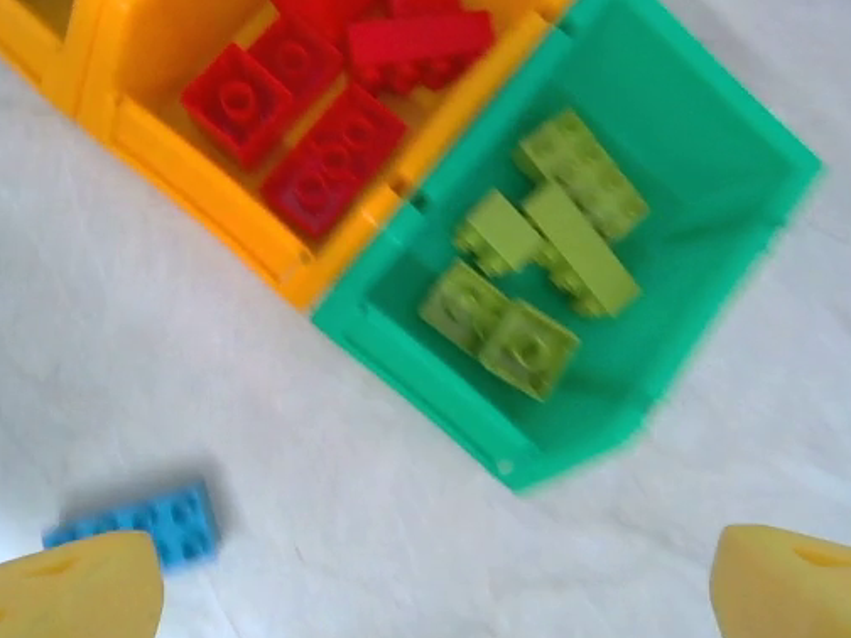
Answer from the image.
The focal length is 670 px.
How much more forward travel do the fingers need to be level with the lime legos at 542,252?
21.0 centimeters
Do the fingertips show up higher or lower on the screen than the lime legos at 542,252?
lower
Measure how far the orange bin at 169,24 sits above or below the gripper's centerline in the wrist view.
up by 6.0 centimeters
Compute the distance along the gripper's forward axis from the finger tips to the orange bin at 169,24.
20.3 centimeters
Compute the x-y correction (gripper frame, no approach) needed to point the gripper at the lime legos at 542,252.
right by 5.1 centimeters and down by 3.4 centimeters
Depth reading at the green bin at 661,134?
30.0 centimeters
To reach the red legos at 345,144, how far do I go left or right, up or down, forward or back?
left by 3.6 centimeters, up by 1.1 centimeters and forward by 22.3 centimeters
